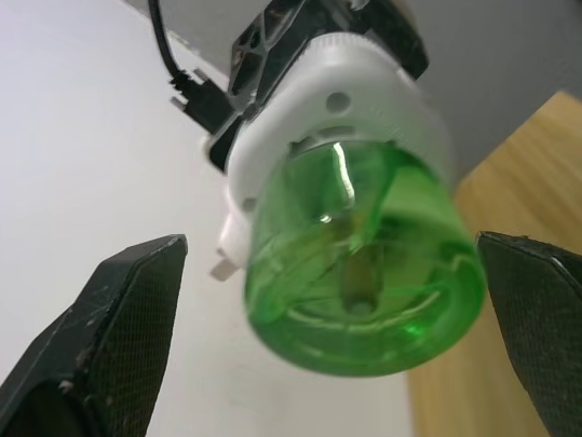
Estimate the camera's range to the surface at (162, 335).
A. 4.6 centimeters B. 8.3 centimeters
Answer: B
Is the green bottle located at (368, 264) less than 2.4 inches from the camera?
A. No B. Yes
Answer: A
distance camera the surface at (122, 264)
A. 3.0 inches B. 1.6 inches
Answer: A
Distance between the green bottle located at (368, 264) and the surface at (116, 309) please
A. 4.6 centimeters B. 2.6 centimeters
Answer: A
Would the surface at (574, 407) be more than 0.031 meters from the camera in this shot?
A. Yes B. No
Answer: A
